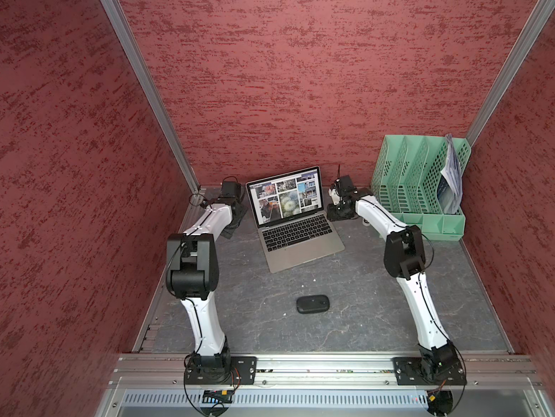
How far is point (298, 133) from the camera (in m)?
1.038
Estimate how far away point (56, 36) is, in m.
0.572
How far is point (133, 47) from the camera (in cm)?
78.1
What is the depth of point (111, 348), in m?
0.743
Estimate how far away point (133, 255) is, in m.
0.834
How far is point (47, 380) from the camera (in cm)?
55.8
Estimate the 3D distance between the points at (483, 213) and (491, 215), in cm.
5.0
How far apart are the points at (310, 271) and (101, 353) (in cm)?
64.9
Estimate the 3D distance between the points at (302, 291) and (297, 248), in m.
0.175
